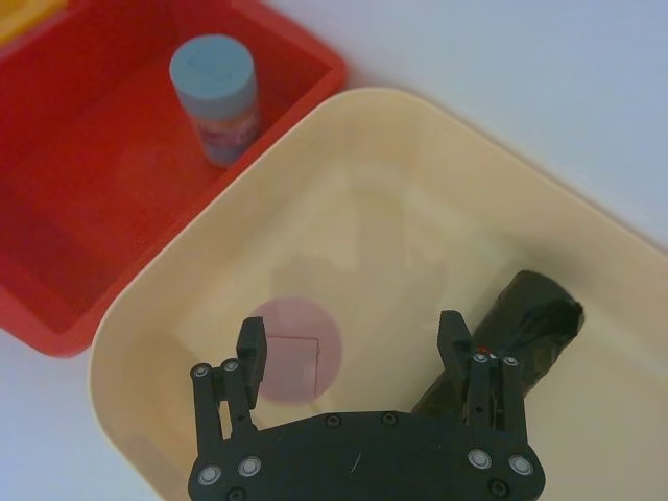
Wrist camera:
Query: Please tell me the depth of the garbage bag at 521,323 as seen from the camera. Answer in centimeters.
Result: 24.6
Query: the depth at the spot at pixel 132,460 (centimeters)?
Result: 16.4
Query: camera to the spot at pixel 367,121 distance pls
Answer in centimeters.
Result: 27.3
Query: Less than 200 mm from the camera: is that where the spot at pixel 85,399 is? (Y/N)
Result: N
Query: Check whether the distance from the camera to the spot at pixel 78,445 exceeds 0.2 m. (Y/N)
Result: Y
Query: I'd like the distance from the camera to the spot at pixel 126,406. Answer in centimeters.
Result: 19.5
